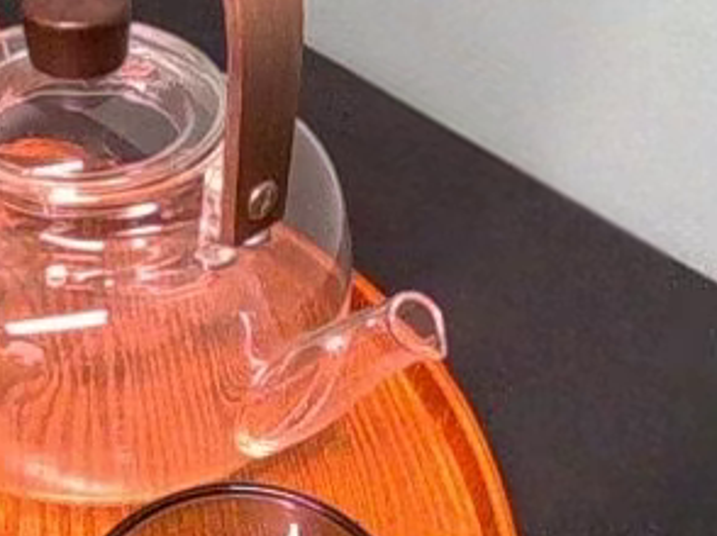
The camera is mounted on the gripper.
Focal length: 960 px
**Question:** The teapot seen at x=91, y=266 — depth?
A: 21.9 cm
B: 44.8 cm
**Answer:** A

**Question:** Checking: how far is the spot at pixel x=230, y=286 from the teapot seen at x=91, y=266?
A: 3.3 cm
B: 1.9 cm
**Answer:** A

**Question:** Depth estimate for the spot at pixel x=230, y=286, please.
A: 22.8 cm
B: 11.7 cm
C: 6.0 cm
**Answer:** A

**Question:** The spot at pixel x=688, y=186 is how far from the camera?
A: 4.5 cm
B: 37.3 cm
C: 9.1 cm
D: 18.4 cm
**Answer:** B

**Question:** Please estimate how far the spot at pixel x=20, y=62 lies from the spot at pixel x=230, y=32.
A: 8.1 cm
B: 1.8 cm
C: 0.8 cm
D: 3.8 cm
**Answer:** A

